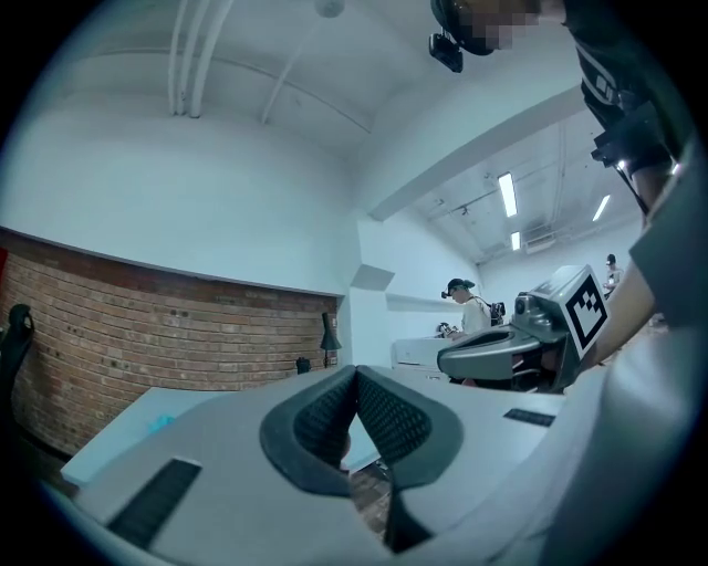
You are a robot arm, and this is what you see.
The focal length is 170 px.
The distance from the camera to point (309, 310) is 1.25 m.
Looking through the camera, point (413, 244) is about 2.37 m away.
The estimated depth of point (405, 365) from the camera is 1.54 m.
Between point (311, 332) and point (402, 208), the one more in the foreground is point (311, 332).
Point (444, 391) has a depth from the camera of 0.07 m.
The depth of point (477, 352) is 0.13 m.
